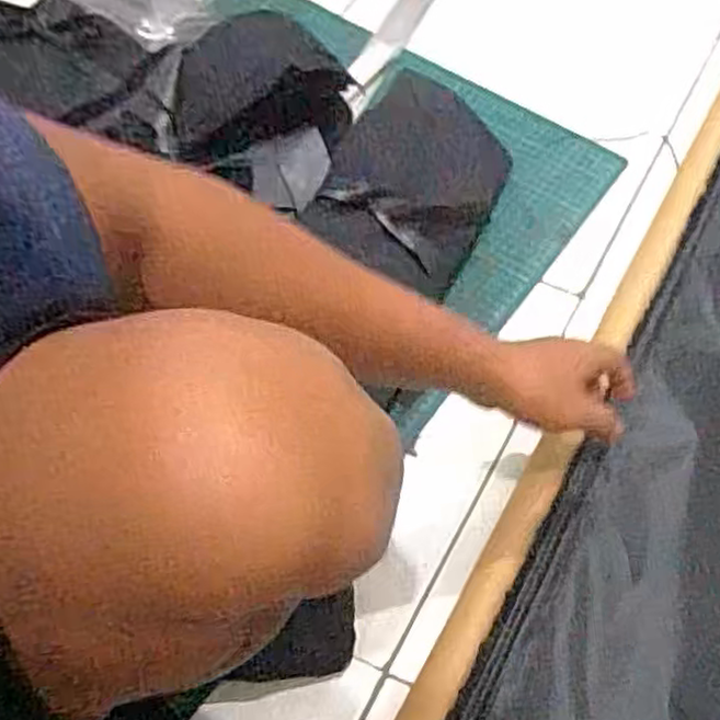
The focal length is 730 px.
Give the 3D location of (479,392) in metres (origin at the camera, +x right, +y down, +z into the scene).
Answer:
(0.080, 0.024, 0.482)

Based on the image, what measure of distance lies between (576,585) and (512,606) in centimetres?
5.5

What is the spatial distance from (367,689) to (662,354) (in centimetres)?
38.0

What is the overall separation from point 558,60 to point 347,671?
37.37 inches

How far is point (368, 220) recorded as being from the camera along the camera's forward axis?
2.280ft

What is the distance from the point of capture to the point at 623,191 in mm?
786

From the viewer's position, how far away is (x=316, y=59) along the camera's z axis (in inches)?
31.46

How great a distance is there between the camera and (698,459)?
584 mm

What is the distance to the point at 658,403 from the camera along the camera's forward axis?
608 millimetres

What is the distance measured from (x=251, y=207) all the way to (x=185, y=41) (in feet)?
1.519

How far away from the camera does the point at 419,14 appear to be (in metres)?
0.985

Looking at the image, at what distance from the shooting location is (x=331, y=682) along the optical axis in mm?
554

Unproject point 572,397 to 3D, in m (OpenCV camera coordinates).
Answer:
(0.144, 0.026, 0.486)

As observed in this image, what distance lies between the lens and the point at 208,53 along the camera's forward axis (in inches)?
31.78

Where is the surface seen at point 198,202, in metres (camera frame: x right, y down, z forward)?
(-0.069, -0.067, 0.396)

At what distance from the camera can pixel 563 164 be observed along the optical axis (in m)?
0.786

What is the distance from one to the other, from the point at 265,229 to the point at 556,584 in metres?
0.333
